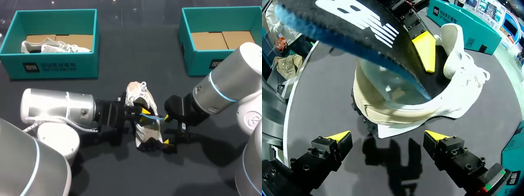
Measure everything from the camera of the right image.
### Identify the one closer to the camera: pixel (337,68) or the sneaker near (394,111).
Depth-wise, of pixel (337,68) and the sneaker near (394,111), the nearer is the sneaker near (394,111).

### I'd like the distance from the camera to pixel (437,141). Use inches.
The distance between the lens and pixel (437,141) is 3.0 inches.

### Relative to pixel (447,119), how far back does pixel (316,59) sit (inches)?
The range offset of pixel (316,59) beyond pixel (447,119) is 3.8 inches.

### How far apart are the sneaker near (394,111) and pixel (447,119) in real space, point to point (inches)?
Taking depth into account, the sneaker near (394,111) and pixel (447,119) are 5.4 inches apart.

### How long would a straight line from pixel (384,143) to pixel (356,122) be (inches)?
In the real scene, pixel (384,143) and pixel (356,122) are separated by 2.6 inches, point to point.

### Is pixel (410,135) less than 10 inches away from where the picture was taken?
Yep

